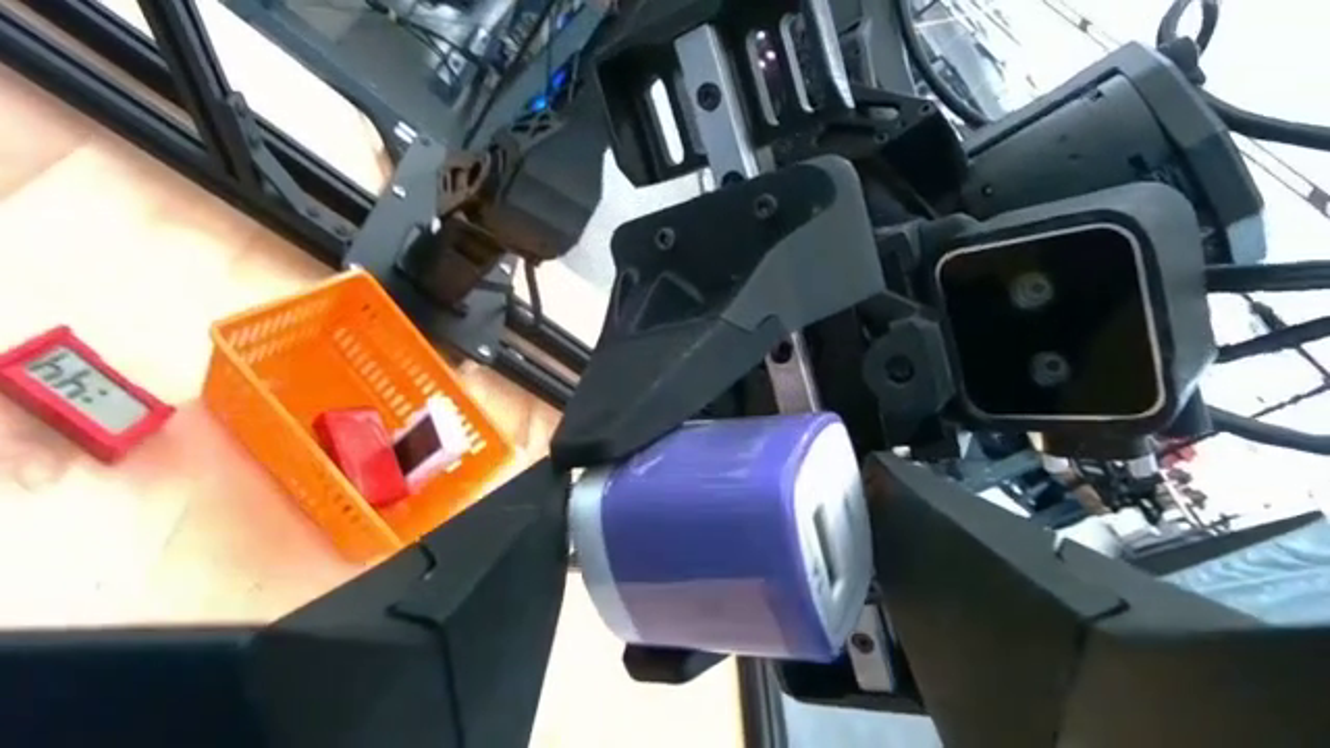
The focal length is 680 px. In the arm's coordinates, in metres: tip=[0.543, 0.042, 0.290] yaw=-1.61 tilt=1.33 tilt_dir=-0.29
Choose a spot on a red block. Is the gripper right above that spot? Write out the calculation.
Red block: pixel (354, 437)
Spot straight below the gripper: (727, 483)
Error right in the picture: about 0.008 m (as if seen from straight overhead; perspective puts the point's pixel left of the landing spot)
Error up in the picture: about 0.198 m
Picture right, in the arm's axes = (cos(yaw), sin(yaw)) = (cos(-1.61), sin(-1.61)) = (-0.039, -0.999)
Picture up, in the arm's axes = (-sin(yaw), cos(yaw)) = (0.999, -0.039)
Move = error right * picture right + error up * picture up = 0.008 * (-0.039, -0.999) + 0.198 * (0.999, -0.039) = (0.197, -0.016) m
Target = tip + move = (0.543, 0.042) + (0.197, -0.016) = (0.740, 0.026) m
Distance to move = sqrt(0.197^2 + (-0.016)^2) = 0.198 m
Lined up (within 0.02 m)? 0.198 >= 0.02, so no
